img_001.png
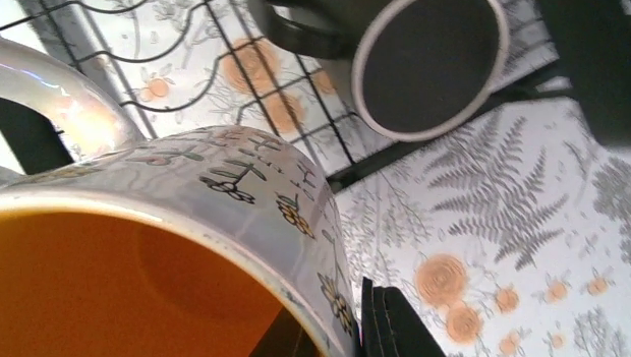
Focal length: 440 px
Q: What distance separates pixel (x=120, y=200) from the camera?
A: 6.3 cm
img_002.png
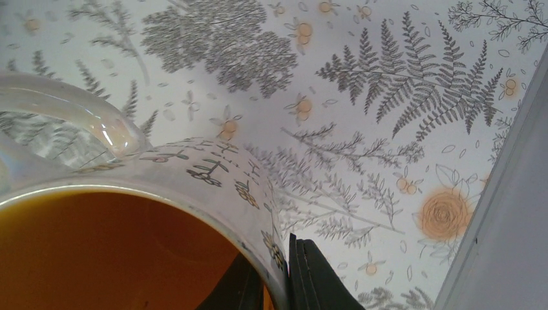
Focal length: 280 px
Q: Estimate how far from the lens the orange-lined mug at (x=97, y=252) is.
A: 11.3 cm
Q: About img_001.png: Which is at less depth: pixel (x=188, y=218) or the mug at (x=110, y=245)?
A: pixel (x=188, y=218)
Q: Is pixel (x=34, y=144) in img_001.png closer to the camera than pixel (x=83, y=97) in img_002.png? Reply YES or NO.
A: NO
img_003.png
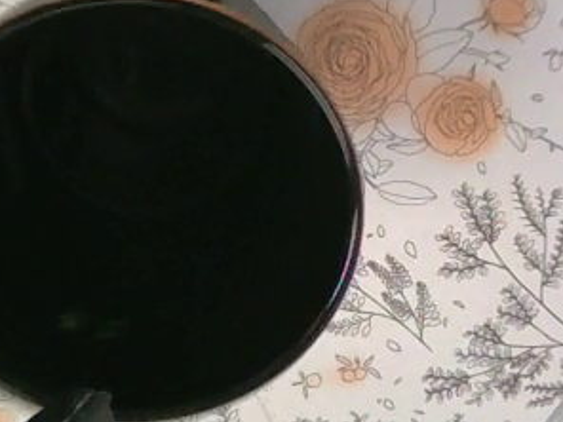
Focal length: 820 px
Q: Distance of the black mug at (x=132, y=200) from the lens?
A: 24.2 cm
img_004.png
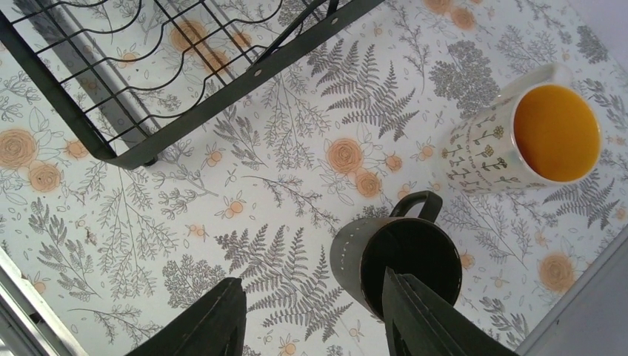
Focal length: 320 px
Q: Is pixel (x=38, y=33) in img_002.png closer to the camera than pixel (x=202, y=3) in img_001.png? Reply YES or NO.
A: YES
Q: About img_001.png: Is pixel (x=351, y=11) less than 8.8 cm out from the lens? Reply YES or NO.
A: NO
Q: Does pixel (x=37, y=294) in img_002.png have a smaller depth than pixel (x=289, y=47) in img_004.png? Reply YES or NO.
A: YES
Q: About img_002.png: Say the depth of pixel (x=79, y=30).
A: 20.6 cm
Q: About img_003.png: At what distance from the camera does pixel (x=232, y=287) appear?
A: 19.4 cm
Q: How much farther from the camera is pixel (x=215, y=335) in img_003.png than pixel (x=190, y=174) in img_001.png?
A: 9.8 cm
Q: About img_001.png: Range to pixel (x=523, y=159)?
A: 33.0 cm
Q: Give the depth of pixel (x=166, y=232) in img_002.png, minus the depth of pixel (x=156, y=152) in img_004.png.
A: -16.0 cm
